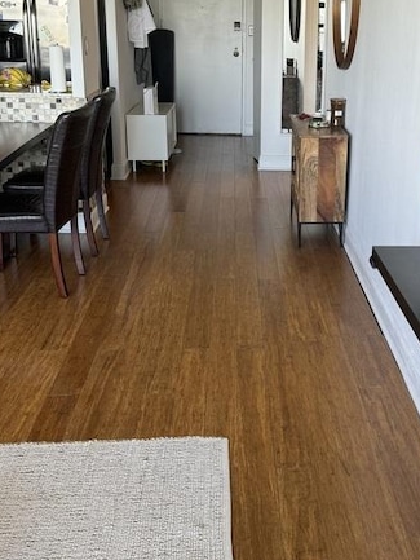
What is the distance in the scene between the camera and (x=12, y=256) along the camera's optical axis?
452 cm

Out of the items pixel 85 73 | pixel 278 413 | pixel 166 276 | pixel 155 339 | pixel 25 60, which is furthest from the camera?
pixel 25 60

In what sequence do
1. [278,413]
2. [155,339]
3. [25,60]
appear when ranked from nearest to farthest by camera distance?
[278,413]
[155,339]
[25,60]

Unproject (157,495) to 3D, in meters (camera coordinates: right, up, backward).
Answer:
(-0.16, -0.67, -2.37)

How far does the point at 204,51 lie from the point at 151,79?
107 cm

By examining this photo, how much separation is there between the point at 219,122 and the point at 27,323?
537 centimetres

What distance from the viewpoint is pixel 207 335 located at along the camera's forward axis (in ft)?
11.2

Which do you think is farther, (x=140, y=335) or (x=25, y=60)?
(x=25, y=60)

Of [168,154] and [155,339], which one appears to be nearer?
[155,339]

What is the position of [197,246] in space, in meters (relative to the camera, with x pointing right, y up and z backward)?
(-0.08, 0.22, -4.66)

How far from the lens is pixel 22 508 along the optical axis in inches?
92.7

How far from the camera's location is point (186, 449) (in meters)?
2.59

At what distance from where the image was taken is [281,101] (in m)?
6.49

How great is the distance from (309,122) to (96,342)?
2.26 meters

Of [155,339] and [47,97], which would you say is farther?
[47,97]

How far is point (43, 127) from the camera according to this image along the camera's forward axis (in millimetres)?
4618

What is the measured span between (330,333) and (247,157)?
4.14m

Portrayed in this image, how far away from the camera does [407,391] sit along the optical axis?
115 inches

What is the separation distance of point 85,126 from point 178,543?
2416mm

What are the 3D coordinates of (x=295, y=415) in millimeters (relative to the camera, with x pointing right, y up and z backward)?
(324, -508, -2777)

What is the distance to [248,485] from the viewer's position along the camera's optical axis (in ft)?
7.89

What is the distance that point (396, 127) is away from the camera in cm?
324

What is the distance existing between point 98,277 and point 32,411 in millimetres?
1379
